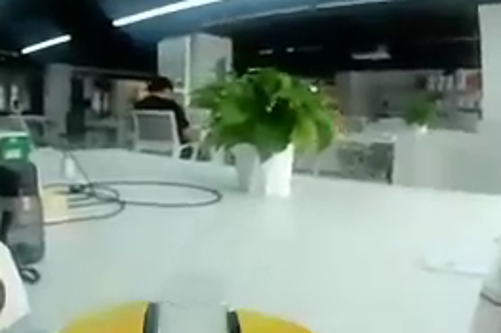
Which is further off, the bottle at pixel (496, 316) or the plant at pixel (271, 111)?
the plant
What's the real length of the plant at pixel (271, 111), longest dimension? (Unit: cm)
~29.7 cm
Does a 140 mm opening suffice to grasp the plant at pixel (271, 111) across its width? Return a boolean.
false
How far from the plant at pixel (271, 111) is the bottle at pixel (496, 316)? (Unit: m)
~0.733 m
